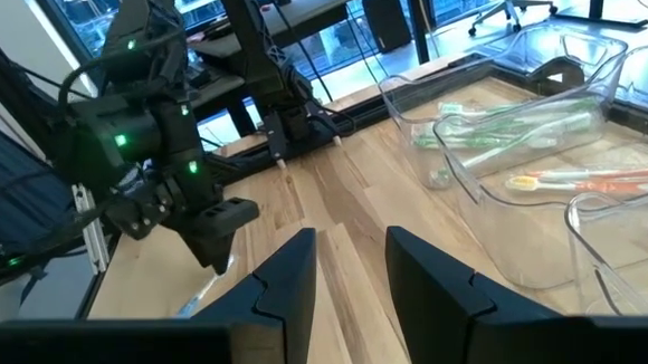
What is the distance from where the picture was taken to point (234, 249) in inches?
19.37

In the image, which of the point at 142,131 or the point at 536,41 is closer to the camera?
the point at 142,131

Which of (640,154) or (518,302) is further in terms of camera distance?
(640,154)

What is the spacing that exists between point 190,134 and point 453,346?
1.177ft

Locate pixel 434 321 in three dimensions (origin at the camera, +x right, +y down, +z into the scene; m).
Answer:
(0.022, 0.028, 0.072)

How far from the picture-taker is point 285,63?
0.591m

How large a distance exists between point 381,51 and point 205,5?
64.71 inches

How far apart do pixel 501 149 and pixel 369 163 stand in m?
0.185

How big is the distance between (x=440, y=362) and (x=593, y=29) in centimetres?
336.2

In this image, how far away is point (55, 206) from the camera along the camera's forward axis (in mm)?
2714

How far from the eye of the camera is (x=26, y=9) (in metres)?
2.679

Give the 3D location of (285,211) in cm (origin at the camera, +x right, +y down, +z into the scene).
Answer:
(-5.6, 4.3, 52.7)

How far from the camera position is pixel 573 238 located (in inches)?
8.79

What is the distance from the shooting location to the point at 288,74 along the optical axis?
59.4 centimetres

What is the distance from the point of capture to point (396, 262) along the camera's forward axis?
93mm

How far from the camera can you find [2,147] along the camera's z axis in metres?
2.562

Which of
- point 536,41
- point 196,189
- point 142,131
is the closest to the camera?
point 142,131

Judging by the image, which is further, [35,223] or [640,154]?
[35,223]

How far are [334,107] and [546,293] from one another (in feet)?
1.807

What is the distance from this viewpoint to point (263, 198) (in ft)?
1.886

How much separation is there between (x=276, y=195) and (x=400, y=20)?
3.223 m

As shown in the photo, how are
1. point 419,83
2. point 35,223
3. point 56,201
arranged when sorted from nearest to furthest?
point 419,83 → point 35,223 → point 56,201

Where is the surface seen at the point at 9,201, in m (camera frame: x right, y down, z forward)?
(-2.095, 0.130, 2.371)
